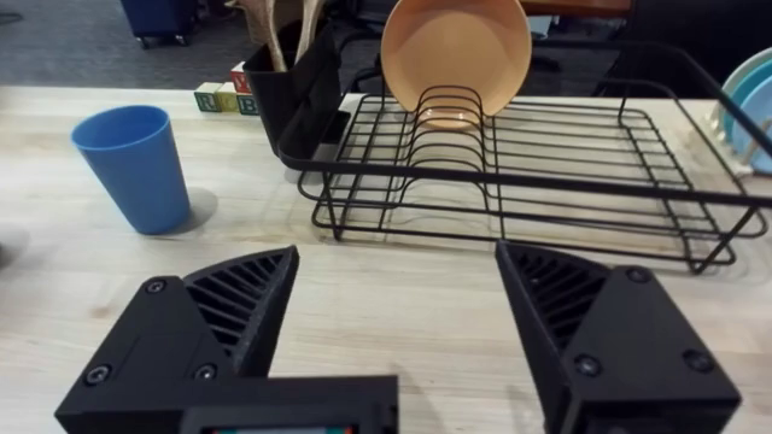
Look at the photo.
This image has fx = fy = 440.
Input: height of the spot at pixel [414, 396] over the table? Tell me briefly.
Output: It's 0 cm up.
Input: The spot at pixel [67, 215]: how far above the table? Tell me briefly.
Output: Its height is 0 cm.
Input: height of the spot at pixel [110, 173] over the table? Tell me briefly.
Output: It's 8 cm up.
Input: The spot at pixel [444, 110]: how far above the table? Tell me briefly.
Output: It's 2 cm up.
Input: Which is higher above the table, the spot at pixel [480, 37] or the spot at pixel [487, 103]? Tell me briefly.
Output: It's the spot at pixel [480, 37].
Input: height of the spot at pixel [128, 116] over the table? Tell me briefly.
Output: It's 10 cm up.
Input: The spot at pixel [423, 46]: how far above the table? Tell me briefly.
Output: Its height is 9 cm.
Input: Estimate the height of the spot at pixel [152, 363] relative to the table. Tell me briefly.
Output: Its height is 20 cm.
